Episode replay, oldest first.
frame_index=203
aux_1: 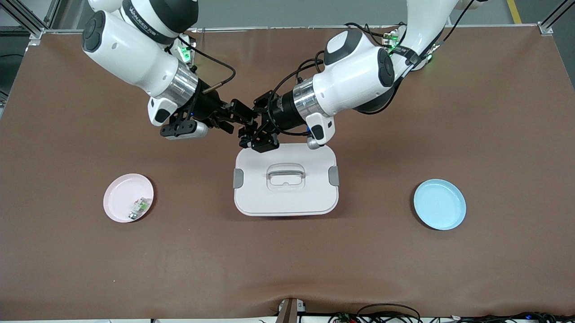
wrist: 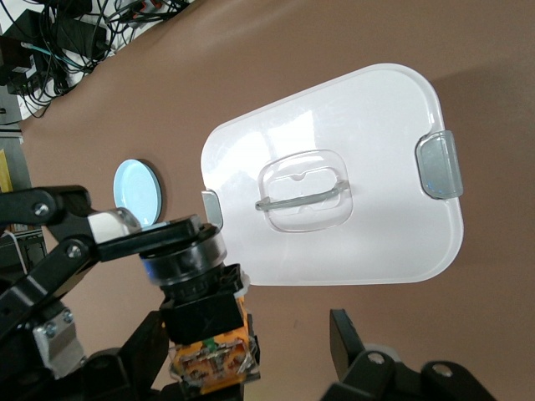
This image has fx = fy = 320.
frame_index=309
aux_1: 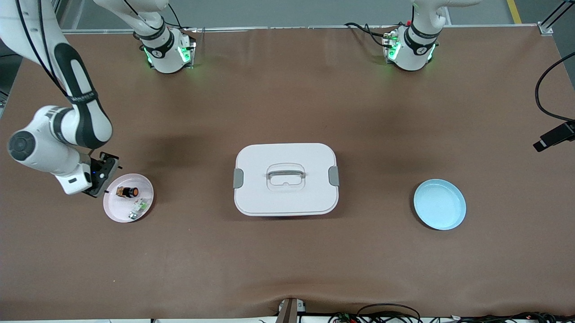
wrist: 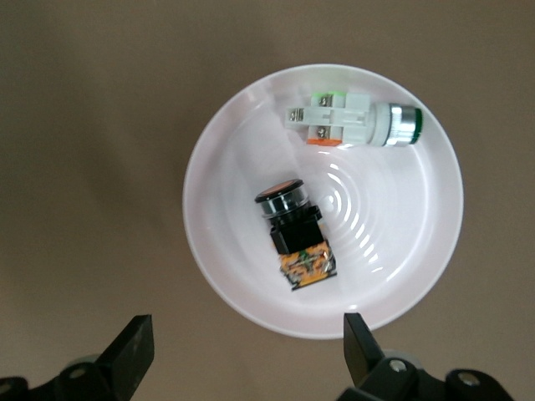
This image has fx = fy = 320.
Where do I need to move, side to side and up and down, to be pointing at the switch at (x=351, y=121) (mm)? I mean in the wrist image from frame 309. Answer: Shift it 60 mm to the right and 103 mm up.
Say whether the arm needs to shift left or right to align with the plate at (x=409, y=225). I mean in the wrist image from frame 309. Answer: For the plate at (x=409, y=225), it's right.
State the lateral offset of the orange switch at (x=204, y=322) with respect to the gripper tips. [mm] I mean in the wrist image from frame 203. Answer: Around 15 mm to the left.
